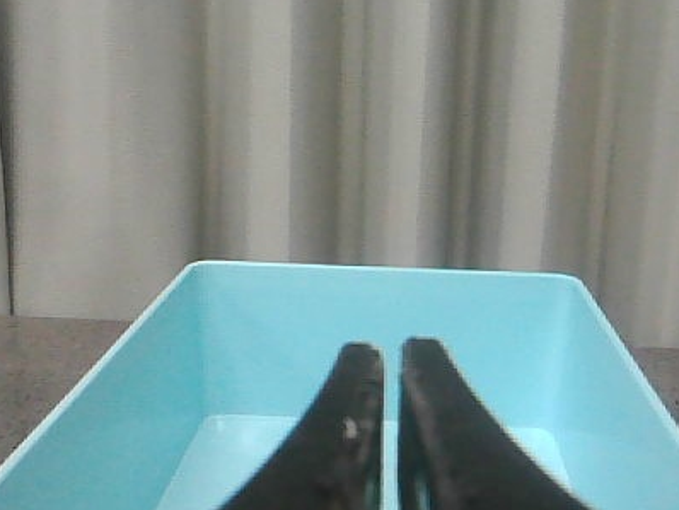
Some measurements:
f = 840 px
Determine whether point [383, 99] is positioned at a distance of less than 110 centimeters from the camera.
Yes
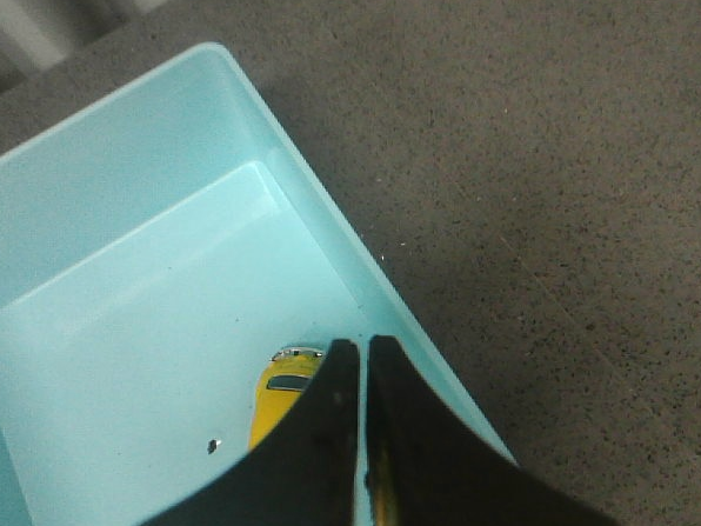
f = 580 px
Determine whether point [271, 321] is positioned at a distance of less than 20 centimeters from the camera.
No
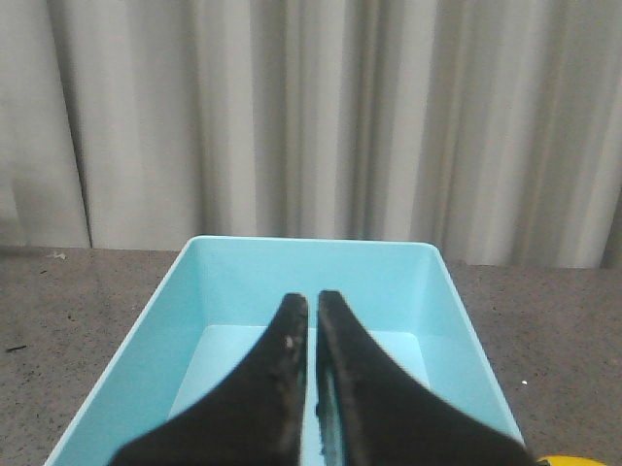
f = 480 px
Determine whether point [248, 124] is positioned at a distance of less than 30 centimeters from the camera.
No
